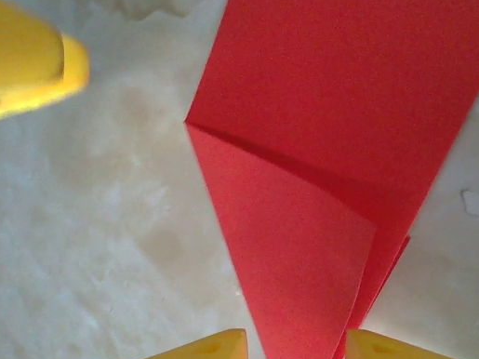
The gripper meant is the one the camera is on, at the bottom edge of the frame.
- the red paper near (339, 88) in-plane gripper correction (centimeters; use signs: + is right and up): 1.5, 5.5
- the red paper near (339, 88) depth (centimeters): 12.6
